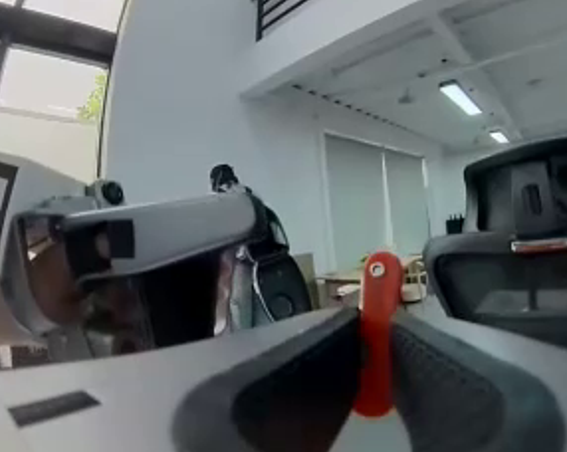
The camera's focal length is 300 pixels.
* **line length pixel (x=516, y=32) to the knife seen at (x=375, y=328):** 3.098m
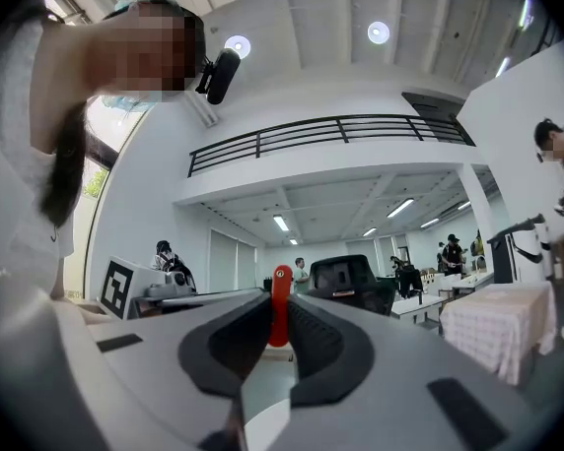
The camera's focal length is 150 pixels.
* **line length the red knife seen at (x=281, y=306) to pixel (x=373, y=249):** 6.085m
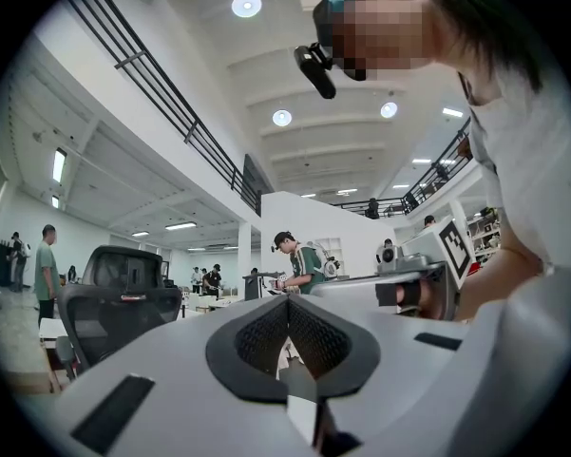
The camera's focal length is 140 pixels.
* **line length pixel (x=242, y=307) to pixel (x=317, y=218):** 4.064m
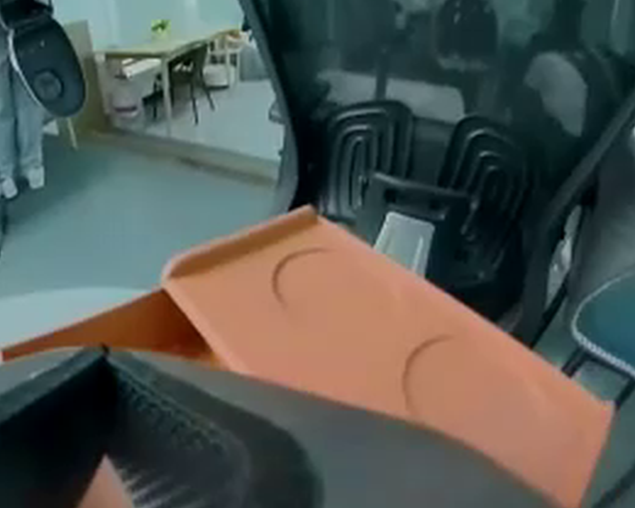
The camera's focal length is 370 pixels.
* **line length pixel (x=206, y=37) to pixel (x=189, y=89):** 0.543m
